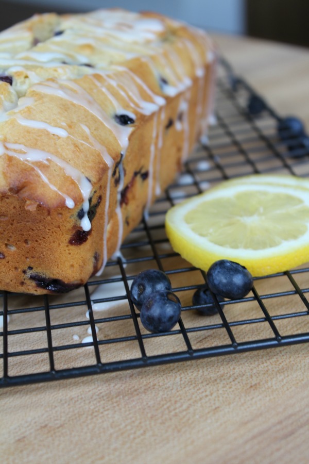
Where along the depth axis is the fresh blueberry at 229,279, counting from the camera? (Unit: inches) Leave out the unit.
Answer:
11.4
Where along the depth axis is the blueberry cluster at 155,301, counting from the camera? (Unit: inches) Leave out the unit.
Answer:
11.0
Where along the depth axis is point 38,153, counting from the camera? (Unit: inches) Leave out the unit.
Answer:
11.3
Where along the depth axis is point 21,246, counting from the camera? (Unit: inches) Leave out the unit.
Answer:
11.7
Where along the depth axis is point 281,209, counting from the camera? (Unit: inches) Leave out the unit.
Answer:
12.8
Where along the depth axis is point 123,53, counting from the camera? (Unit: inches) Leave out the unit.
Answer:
14.3
